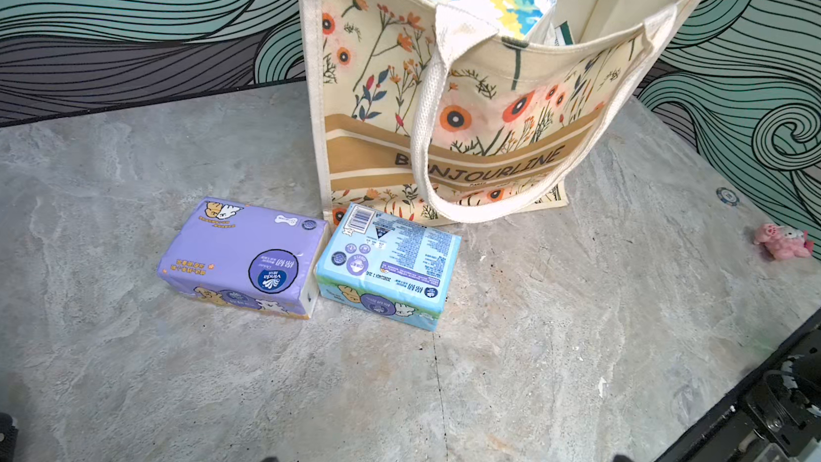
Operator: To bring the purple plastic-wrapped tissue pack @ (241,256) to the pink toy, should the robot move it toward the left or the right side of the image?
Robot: right
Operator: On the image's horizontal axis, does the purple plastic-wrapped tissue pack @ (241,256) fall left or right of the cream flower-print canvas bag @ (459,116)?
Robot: left
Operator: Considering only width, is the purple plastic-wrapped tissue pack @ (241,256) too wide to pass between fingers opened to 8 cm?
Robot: yes
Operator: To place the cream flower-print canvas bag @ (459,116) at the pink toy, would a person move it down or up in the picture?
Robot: down
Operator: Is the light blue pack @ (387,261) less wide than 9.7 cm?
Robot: no
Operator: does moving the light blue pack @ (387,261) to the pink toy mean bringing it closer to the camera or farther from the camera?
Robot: farther
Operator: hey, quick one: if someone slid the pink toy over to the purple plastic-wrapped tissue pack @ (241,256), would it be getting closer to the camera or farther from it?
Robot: closer
